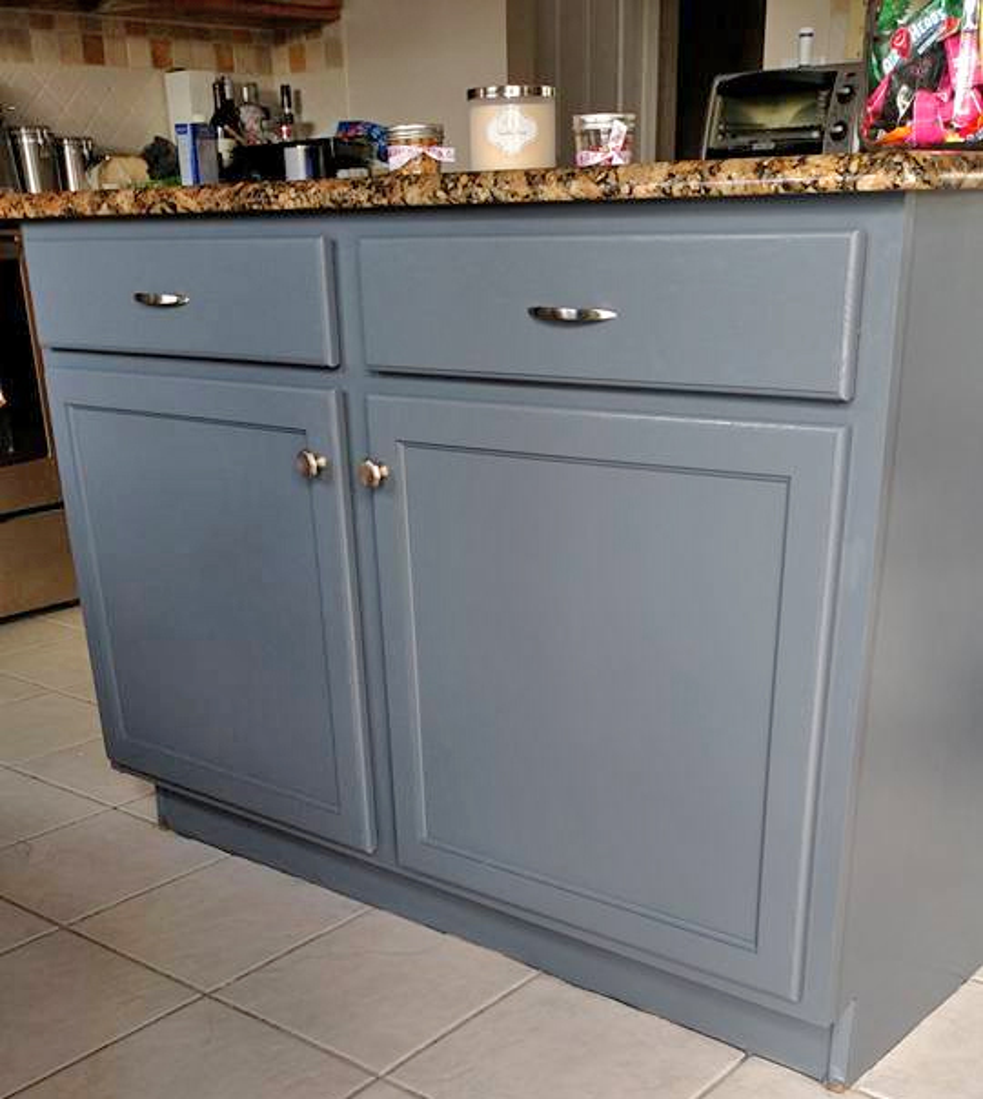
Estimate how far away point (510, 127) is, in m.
1.54
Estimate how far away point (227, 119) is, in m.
3.70
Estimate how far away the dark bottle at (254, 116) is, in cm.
378.7
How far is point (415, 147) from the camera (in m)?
1.52
